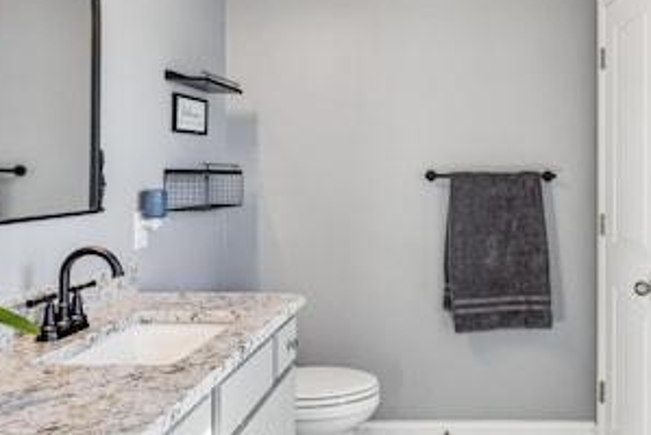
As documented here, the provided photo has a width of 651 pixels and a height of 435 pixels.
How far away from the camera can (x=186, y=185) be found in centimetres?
261

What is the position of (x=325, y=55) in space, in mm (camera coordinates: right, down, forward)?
(15, -745, 2990)

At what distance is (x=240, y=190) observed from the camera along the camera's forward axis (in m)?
3.08

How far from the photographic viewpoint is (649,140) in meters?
2.03

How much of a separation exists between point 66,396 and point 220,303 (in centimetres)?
78

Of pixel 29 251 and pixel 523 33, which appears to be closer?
pixel 29 251

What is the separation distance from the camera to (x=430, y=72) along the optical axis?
290cm

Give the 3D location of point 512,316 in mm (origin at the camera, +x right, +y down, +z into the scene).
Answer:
(838, 438, 2827)

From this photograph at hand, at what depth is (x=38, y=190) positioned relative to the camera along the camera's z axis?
179 cm

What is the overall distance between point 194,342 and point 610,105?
71.6 inches

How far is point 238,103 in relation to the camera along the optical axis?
10.1 feet

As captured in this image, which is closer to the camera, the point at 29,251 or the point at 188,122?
the point at 29,251

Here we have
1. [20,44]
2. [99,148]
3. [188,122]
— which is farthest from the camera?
[188,122]

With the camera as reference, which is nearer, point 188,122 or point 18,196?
point 18,196

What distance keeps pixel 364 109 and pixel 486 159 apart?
0.60m

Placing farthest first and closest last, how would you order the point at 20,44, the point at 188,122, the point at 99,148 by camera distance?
the point at 188,122 > the point at 99,148 > the point at 20,44

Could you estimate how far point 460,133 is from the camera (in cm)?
290

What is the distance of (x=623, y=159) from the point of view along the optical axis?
2.34 metres

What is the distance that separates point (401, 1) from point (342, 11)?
0.27m

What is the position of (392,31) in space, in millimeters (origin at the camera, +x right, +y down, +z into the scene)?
(316, -852, 2923)

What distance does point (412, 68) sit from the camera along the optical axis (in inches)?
115

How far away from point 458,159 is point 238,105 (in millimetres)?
1030

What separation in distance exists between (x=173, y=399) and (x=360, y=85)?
2.00 metres
